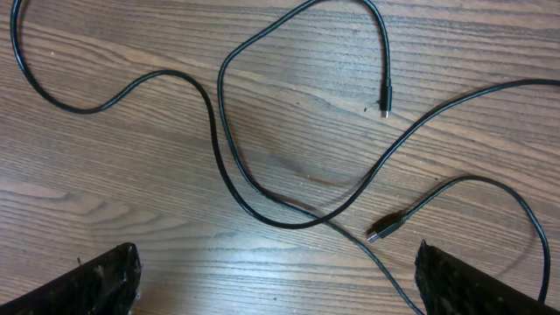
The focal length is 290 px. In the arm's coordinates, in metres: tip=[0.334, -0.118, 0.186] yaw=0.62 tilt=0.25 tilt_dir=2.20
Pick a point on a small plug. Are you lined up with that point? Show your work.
Small plug: pixel (391, 221)
Spot straight below the gripper: (280, 153)
Gap right in the image ≈ 0.116 m
Gap up in the image ≈ -0.071 m
Image right, in the arm's axes = (cos(yaw), sin(yaw)) = (cos(0.62), sin(0.62)) = (0.814, 0.581)
Image up, in the arm's axes = (-sin(yaw), cos(yaw)) = (-0.581, 0.814)
Move = gap right × image right + gap up × image up = 0.116 × (0.814, 0.581) + (-0.071) × (-0.581, 0.814) = (0.136, 0.010) m
Target = tip + move = (0.334, -0.118) + (0.136, 0.010) = (0.470, -0.108) m
Length of the move = √(0.136² + 0.010²) = 0.136 m
Lined up (within 0.02 m)? 0.136 ≥ 0.02, so no
